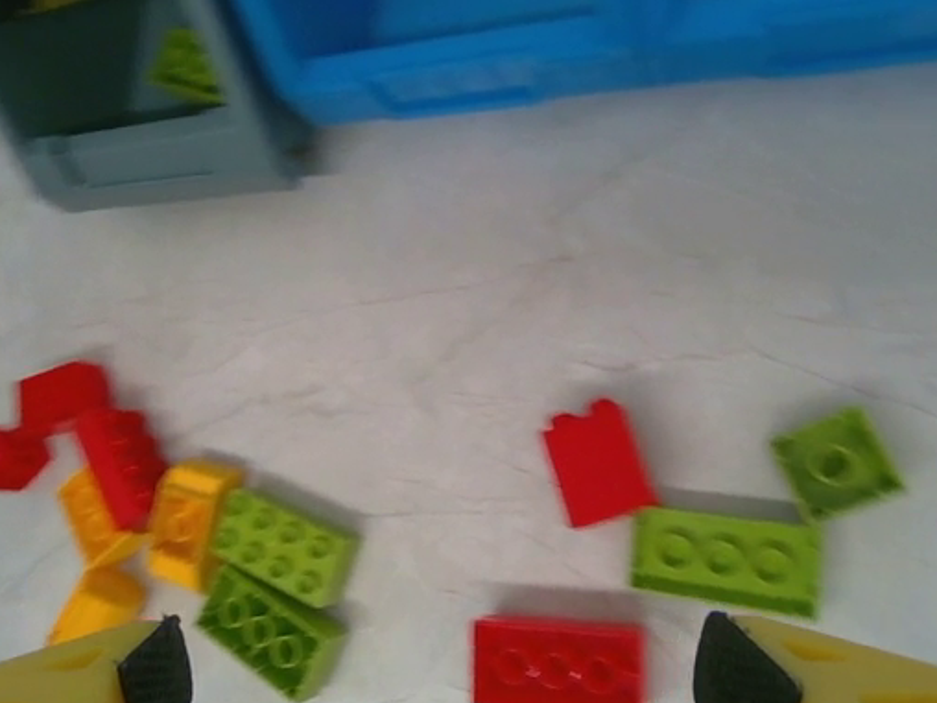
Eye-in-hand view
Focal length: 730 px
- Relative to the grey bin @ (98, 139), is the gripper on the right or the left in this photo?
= right
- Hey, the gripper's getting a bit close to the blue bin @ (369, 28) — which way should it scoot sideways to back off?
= right
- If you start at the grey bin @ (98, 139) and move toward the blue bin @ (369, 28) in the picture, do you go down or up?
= up
